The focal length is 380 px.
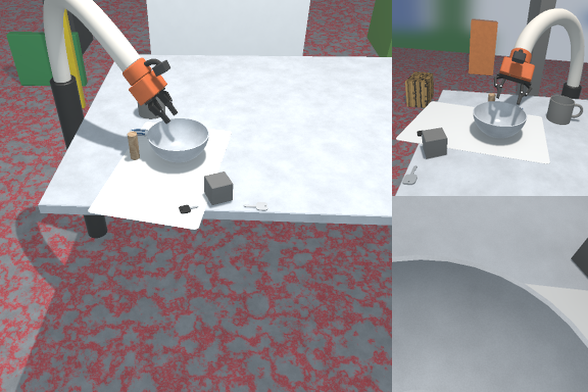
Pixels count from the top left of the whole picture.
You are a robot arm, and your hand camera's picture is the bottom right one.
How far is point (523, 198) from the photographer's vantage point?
33.6cm

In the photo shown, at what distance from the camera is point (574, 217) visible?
0.341m

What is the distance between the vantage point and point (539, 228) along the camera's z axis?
1.054 feet

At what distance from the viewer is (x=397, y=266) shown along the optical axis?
18.4 centimetres

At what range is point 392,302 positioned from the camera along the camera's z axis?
0.654 ft

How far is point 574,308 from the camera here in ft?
0.943

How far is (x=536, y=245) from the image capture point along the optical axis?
1.018ft
